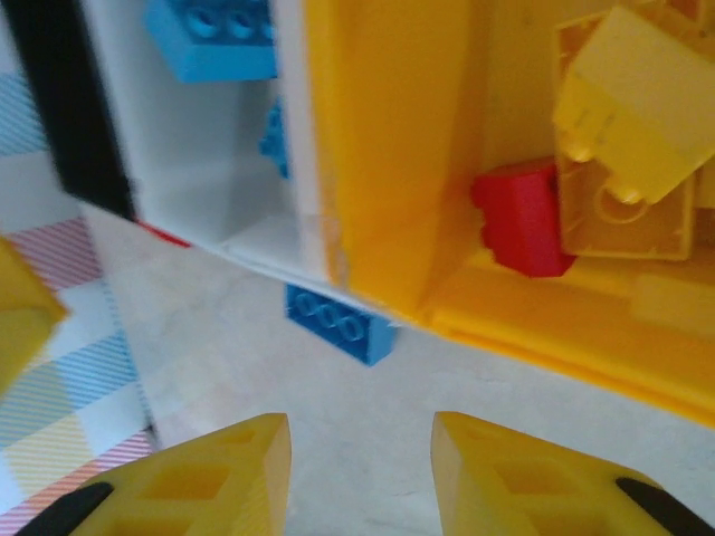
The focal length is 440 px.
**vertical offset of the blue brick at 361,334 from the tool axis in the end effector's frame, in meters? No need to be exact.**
Down by 0.05 m

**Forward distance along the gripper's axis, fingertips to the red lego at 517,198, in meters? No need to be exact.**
~0.06 m

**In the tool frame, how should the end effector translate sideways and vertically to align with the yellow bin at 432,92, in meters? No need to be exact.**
Right by 0.02 m, up by 0.06 m

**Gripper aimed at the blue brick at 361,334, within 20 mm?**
No

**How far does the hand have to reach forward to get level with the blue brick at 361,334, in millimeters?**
~113 mm

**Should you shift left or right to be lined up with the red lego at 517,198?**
Right

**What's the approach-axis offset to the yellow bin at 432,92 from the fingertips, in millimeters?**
~74 mm

